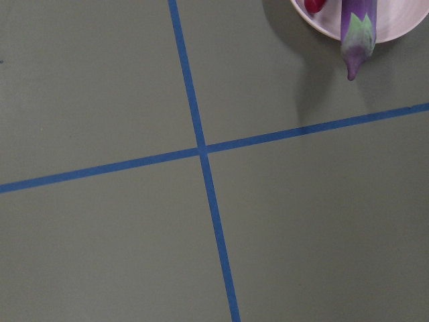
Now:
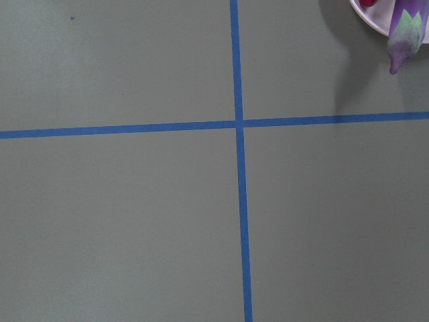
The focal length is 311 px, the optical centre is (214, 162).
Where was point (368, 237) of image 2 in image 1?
[383, 217]
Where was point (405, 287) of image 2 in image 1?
[427, 264]
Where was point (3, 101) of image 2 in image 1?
out of view
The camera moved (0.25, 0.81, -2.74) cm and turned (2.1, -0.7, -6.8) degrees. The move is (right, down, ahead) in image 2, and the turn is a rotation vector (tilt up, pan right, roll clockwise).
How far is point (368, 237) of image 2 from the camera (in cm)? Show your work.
Same point in image 1: (383, 217)
Lens distortion: small
Corrected for the turn = (383, 217) rotated by (-2.1, 0.7, 6.8) degrees = (381, 249)
Disparity in x = 381 - 368 = 13 px
Pixels from centre = 381 - 214 = 167 px
Depth = (focal length · move right - pixels from centre · move ahead) / disparity = (311 · 0.25 - 167 · (-2.74)) / 13 = (77.75 - (-457.58)) / 13 = 535.33 / 13 = 41.2 cm
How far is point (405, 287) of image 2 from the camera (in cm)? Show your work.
Same point in image 1: (427, 264)
Lens distortion: small
Corrected for the turn = (427, 264) rotated by (-2.1, 0.7, 6.8) degrees = (421, 303)
Disparity in x = 421 - 405 = 16 px
Pixels from centre = 421 - 214 = 207 px
Depth = (focal length · move right - pixels from centre · move ahead) / disparity = (311 · 0.25 - 207 · (-2.74)) / 16 = (77.75 - (-567.18)) / 16 = 644.93 / 16 = 40.3 cm
